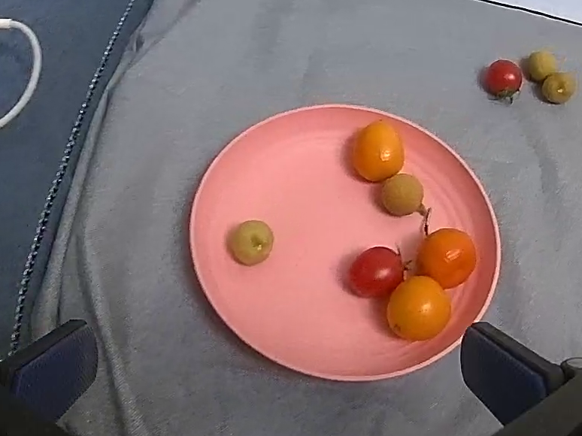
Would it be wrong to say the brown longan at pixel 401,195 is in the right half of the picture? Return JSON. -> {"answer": "no"}
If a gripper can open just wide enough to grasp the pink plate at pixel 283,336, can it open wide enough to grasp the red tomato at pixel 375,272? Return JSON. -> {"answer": "yes"}
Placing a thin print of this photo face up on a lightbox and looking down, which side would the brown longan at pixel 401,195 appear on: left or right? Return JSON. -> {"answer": "right"}
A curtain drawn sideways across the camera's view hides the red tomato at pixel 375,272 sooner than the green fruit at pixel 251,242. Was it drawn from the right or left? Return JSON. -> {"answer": "right"}
